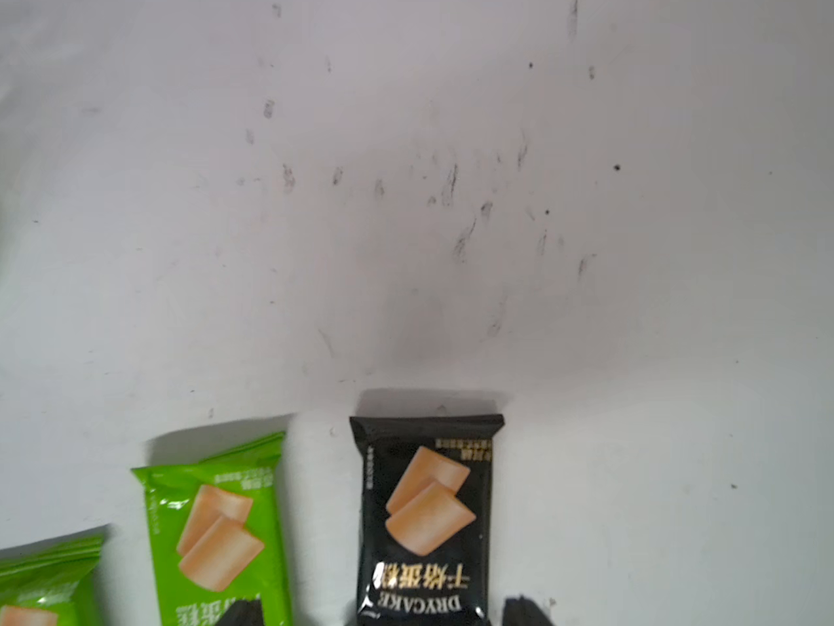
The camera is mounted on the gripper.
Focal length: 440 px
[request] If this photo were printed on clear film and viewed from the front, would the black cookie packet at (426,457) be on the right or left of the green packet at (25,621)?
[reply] right
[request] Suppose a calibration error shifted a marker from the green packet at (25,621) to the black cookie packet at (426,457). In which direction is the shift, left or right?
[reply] right
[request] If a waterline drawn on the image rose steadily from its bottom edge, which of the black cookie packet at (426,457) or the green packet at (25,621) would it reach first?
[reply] the green packet
